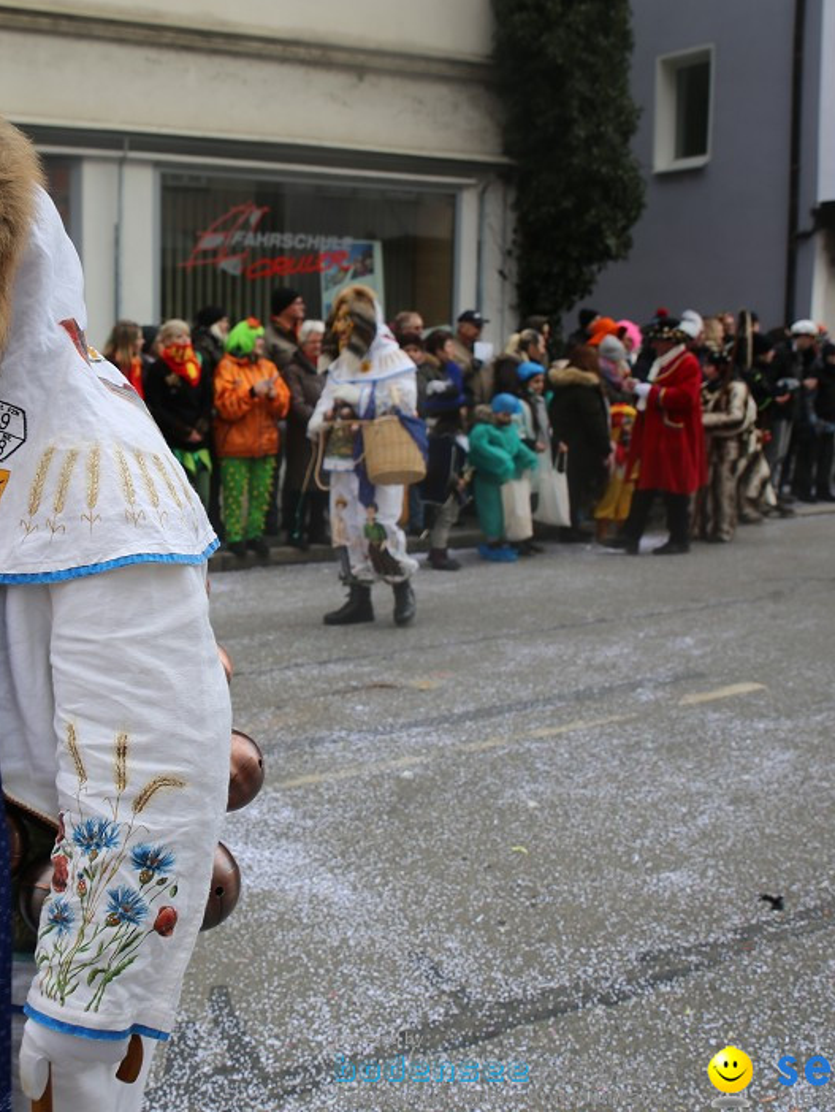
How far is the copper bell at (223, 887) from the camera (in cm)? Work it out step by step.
Edge pixels: (223, 842), (207, 930)
Real size ≈ 12.8 cm
Size in pixels = √((223 - 207)² + (930 - 842)²) = 89 px
Focal length ≈ 1340 px
Depth = focal length · real size / size in pixels = 1340 · 12.8 / 89 = 192.7 cm
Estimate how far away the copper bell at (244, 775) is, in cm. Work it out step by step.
Edge pixels: (238, 730), (233, 811)
Real size ≈ 12.4 cm
Size in pixels = √((238 - 233)² + (811 - 730)²) = 81 px
Depth = focal length · real size / size in pixels = 1340 · 12.4 / 81 = 205.1 cm
